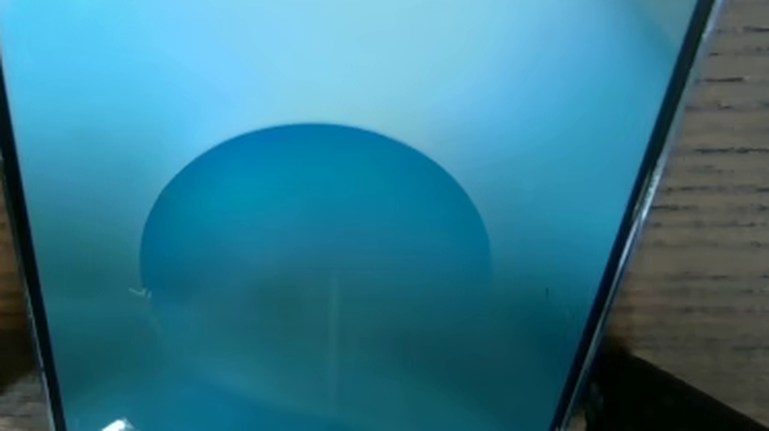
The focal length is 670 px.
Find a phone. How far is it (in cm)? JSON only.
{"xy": [340, 48], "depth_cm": 6.8}
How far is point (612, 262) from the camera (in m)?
0.081
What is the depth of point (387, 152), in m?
0.073
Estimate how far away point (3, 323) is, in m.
0.093
